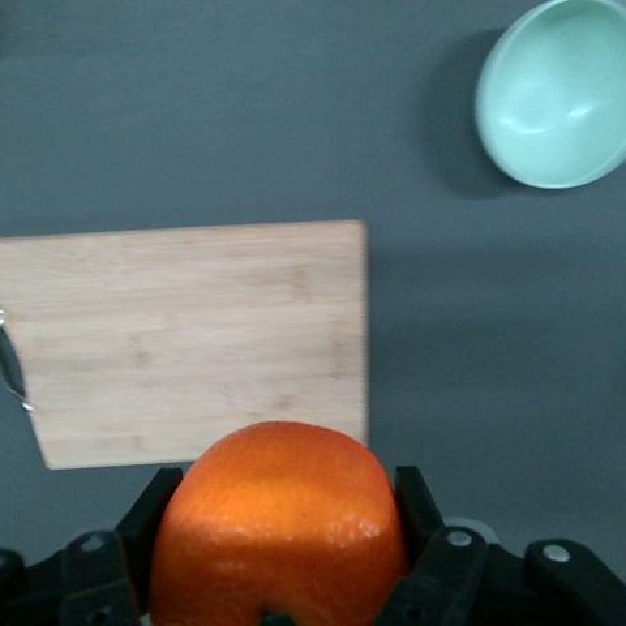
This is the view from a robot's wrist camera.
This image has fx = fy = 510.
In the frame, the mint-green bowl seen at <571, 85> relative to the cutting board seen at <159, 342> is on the right.
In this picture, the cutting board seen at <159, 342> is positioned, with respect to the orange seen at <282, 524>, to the left.
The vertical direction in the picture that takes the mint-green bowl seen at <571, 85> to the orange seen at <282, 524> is down.
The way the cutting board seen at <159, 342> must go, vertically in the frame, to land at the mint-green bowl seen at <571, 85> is up.
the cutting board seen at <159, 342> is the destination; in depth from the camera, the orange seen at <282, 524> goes farther
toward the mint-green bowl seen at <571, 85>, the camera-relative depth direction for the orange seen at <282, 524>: farther
